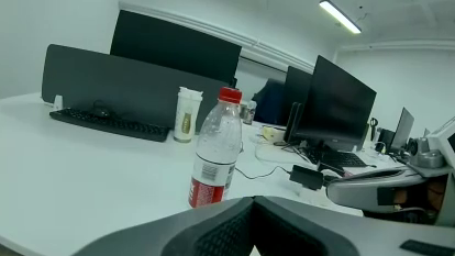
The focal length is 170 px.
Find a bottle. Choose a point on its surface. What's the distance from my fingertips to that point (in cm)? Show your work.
Where the fingertips would meet: at (259, 193), depth ≈ 11.0 cm
Bottle: at (215, 151), depth ≈ 22.1 cm
Ahead = object depth - fingertip depth = 22.1 - 11.0 = 11.1 cm
Right of the fingertips ≈ -5.2 cm
Down from the fingertips ≈ -0.7 cm
Straight-line distance = √(ahead² + right² + down²) = √(11.1² + (-5.2)² + (-0.7)²) = 12.3 cm
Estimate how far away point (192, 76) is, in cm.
64.4
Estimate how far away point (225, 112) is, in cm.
22.6
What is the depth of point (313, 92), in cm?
69.1
